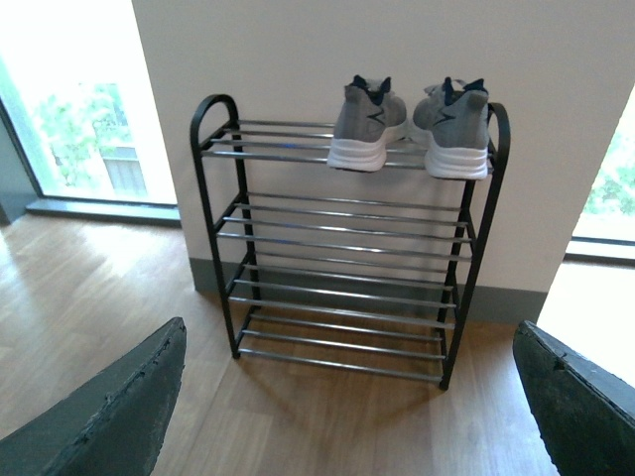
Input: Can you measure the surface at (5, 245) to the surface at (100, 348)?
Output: Approx. 72.5 cm.
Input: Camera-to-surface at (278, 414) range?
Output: Approx. 80.8 cm.
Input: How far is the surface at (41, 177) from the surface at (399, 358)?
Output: Approx. 157.0 cm.
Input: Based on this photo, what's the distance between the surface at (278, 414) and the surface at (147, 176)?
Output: Approx. 107.8 cm.
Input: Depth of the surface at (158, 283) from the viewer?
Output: Approx. 117.5 cm.
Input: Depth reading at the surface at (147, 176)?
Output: Approx. 149.6 cm.
